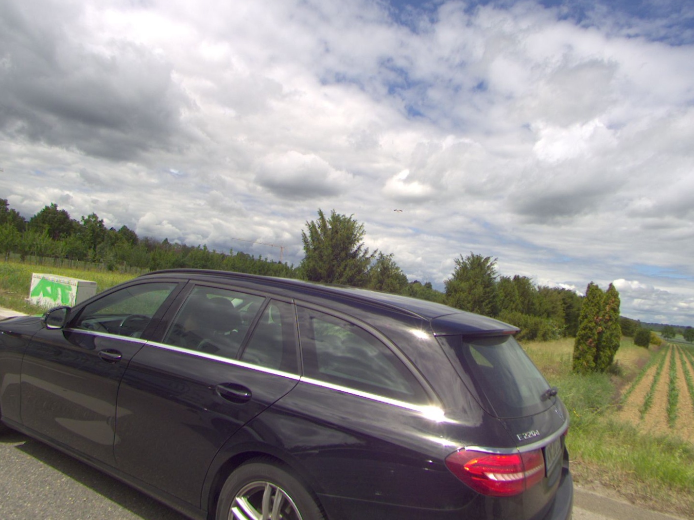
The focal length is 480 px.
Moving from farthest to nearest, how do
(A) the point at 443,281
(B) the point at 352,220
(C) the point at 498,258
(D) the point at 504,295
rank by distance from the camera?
(D) the point at 504,295
(C) the point at 498,258
(A) the point at 443,281
(B) the point at 352,220

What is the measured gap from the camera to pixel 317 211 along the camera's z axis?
1874cm

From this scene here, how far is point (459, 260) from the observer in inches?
1320

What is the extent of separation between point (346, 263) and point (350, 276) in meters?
0.57

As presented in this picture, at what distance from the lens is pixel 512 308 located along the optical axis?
1499 inches

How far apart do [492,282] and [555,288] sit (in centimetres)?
2931

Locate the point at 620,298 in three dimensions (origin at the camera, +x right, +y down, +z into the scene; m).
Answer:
(11.35, 1.56, 20.06)

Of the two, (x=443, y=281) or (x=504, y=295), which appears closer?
(x=443, y=281)

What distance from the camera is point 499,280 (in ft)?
129

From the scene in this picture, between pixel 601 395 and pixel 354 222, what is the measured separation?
34.8 ft

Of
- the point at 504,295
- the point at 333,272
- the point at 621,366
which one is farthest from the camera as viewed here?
the point at 504,295

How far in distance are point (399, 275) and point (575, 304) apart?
43622mm

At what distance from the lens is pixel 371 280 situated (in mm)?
19930

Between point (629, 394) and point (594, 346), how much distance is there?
2228mm

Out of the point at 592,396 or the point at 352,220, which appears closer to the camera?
the point at 592,396

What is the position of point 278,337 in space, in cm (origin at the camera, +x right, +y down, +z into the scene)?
(-52, 57, 360)

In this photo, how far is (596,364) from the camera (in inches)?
778

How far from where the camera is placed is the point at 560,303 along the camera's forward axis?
49793mm

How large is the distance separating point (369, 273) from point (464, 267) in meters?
13.7

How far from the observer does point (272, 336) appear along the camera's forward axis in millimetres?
3591

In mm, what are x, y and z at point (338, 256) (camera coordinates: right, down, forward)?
(-352, -133, 18988)

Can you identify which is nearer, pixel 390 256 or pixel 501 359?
pixel 501 359

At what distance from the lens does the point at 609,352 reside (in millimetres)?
20077
